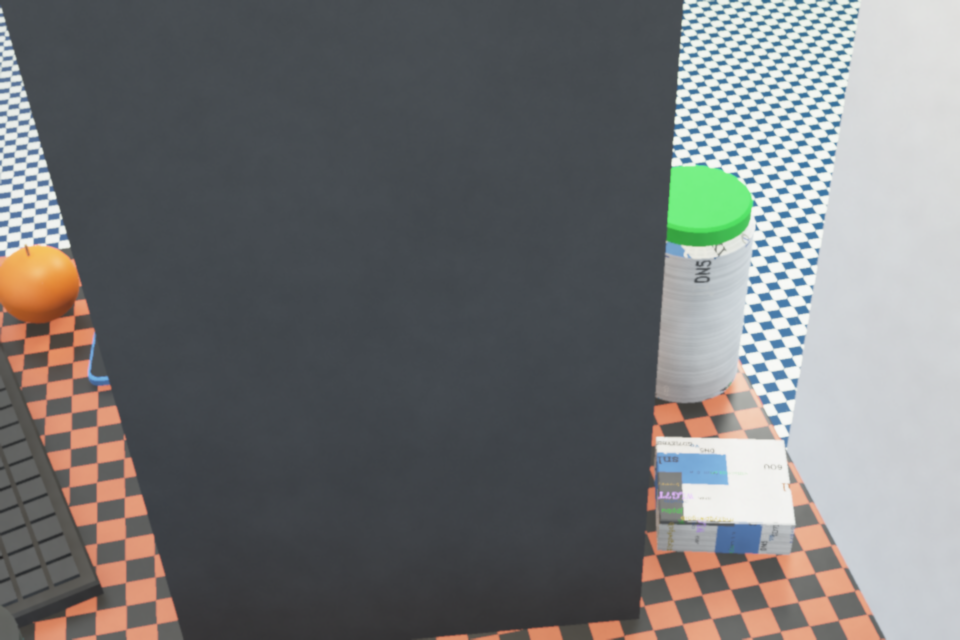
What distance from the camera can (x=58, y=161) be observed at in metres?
0.572

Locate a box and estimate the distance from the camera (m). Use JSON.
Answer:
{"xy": [723, 496], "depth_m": 0.844}

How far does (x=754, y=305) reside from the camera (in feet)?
7.205

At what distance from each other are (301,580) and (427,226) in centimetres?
25.3

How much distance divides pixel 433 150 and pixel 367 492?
217mm

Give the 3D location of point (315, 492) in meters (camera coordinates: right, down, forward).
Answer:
(-0.086, 0.091, 0.717)

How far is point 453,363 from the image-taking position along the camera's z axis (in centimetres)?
66.6

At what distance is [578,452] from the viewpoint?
28.13 inches

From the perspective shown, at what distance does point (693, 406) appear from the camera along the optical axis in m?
0.947

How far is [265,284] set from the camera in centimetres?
62.4

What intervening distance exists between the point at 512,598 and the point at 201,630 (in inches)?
7.08

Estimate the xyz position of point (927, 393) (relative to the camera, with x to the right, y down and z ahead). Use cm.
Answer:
(36.8, 6.0, 112.2)

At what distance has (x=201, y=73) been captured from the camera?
55.1cm

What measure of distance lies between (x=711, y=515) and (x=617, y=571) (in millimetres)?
85

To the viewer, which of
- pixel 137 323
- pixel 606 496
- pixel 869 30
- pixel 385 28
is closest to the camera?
pixel 385 28

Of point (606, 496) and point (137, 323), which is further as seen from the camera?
point (606, 496)

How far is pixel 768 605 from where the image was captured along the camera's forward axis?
2.681 ft

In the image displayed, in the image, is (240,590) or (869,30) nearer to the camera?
(240,590)
